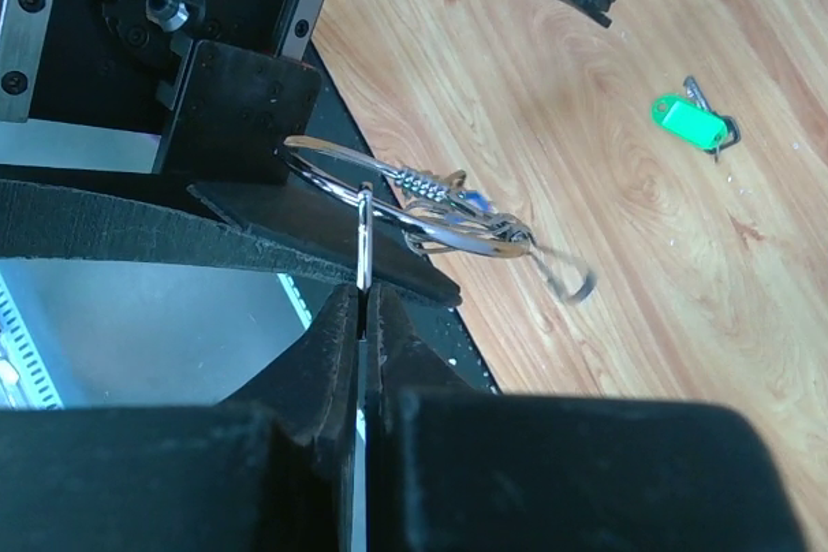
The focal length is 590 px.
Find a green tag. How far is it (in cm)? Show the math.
Location: (692, 122)
Opposite edges: (654, 101), (723, 140)
Span in pixels = √((723 − 654)² + (140 − 101)²) = 79 px
Physical span ≈ 4.9 cm
Depth = focal length × physical span / span in pixels = 590 × 4.9 / 79 = 36.6 cm
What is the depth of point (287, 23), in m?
0.18
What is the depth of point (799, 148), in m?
0.36
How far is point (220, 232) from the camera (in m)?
0.15
